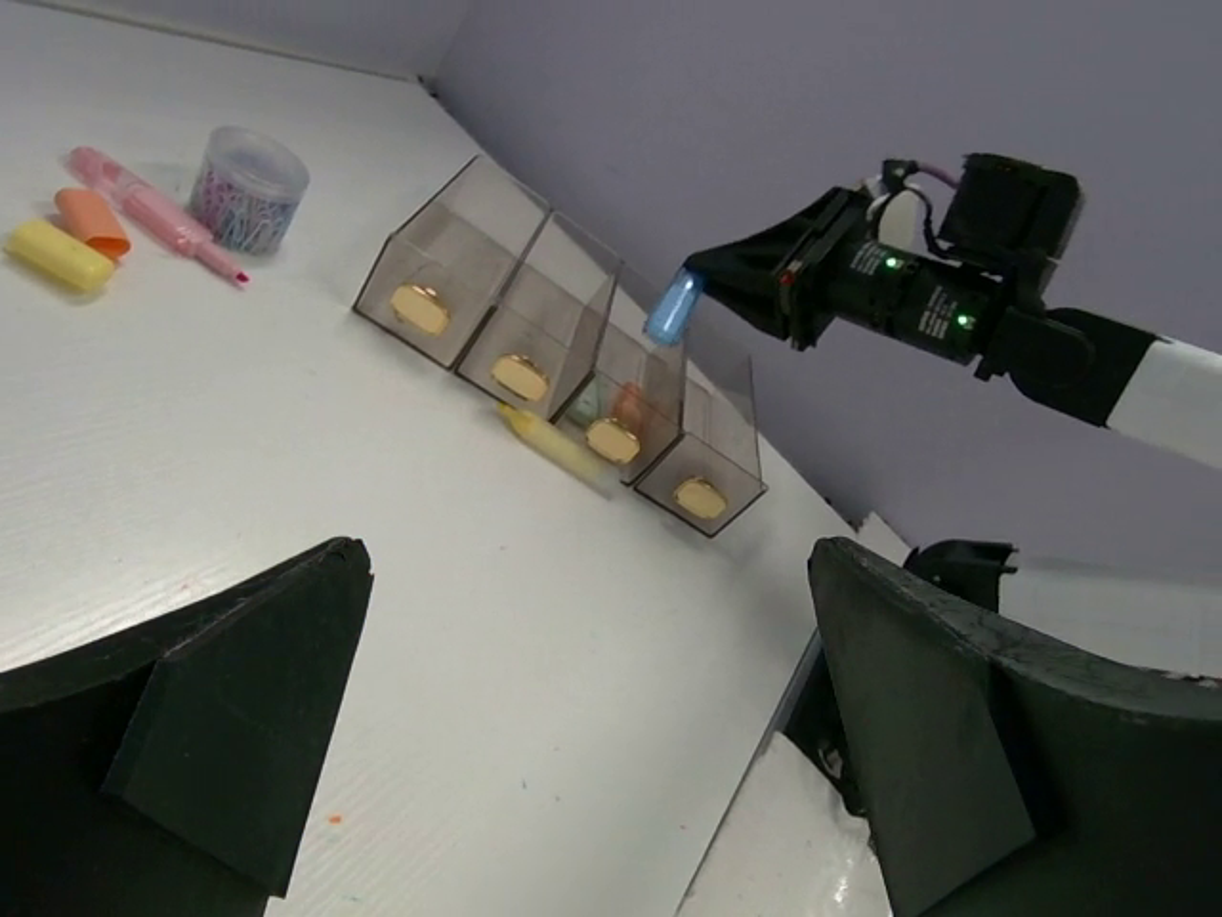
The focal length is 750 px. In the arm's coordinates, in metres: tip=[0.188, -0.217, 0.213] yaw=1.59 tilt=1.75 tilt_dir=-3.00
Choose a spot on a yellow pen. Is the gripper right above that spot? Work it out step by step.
Yellow pen: pixel (554, 440)
Going straight down, the gripper lands at: (261, 906)
Gap right in the image ≈ 0.085 m
Gap up in the image ≈ 0.317 m
Image right, in the arm's axes = (cos(yaw), sin(yaw)) = (cos(1.59), sin(1.59)) = (-0.019, 1.000)
Image up, in the arm's axes = (-sin(yaw), cos(yaw)) = (-1.000, -0.019)
Move = gap right × image right + gap up × image up = 0.085 × (-0.019, 1.000) + 0.317 × (-1.000, -0.019) = (-0.319, 0.079) m
Target = tip + move = (0.188, -0.217) + (-0.319, 0.079) = (-0.131, -0.138) m
Length of the move = √((-0.319)² + 0.079²) = 0.329 m
Lined up (within 0.02 m)? 0.329 ≥ 0.02, so no
